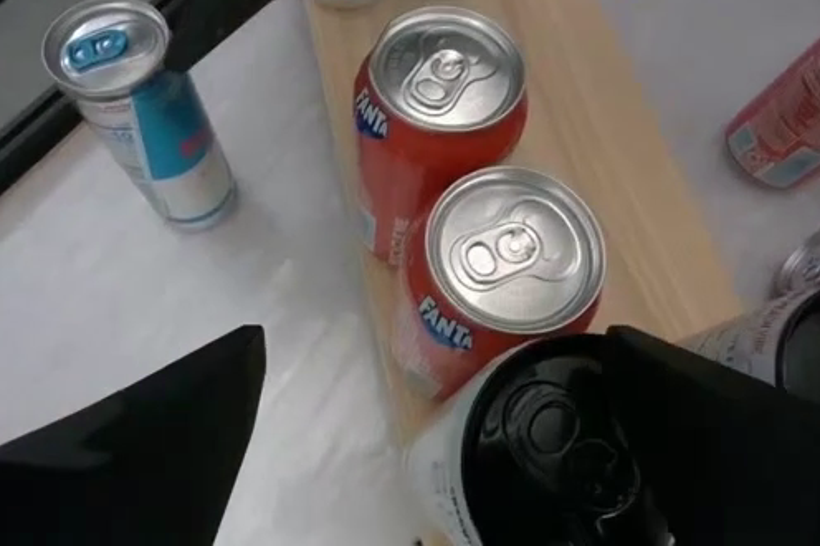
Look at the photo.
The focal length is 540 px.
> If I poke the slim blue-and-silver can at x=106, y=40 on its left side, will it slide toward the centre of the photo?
yes
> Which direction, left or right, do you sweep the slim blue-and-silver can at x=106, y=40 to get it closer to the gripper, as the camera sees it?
right
